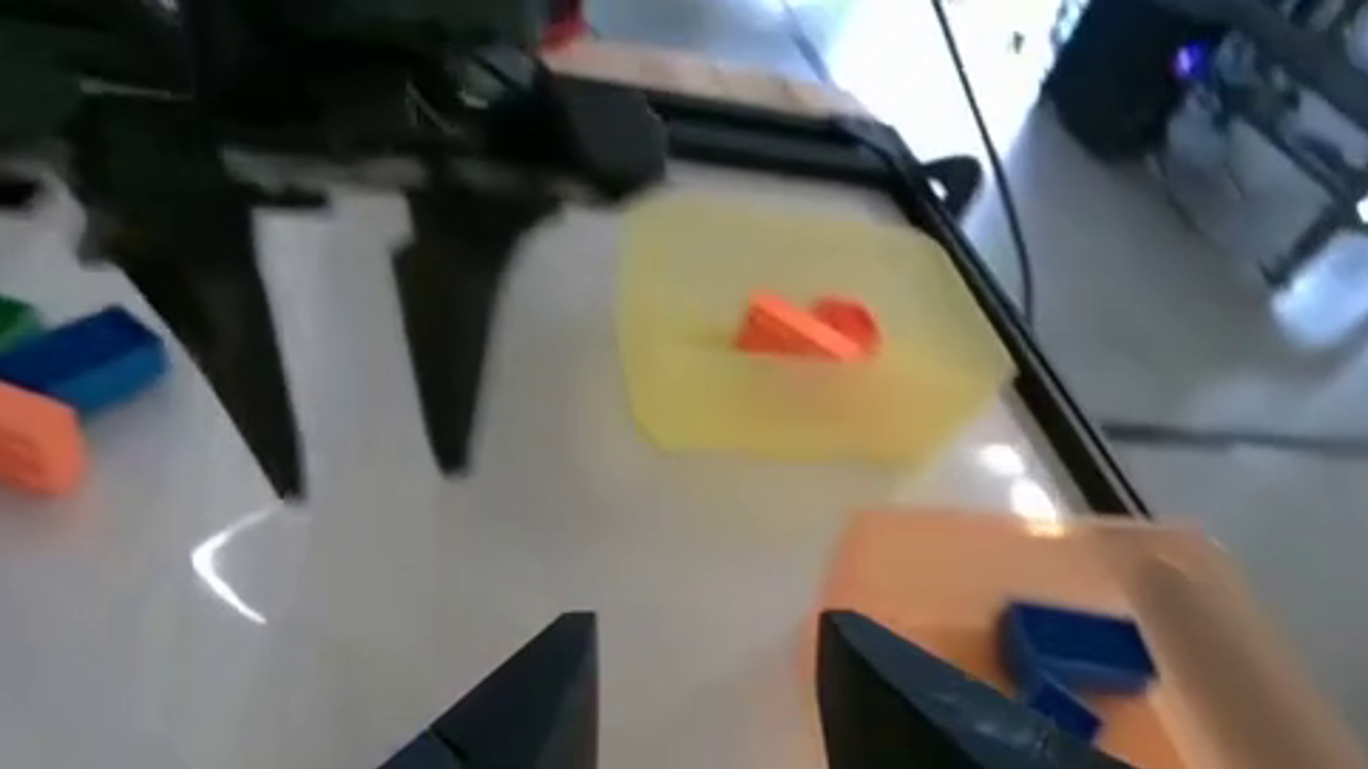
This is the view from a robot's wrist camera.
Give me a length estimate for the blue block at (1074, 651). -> Best guess, 6.3 cm.
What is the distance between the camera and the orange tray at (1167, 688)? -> I'd say 40.7 cm.
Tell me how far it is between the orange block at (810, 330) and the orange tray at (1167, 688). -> Roughly 23.7 cm in a straight line.
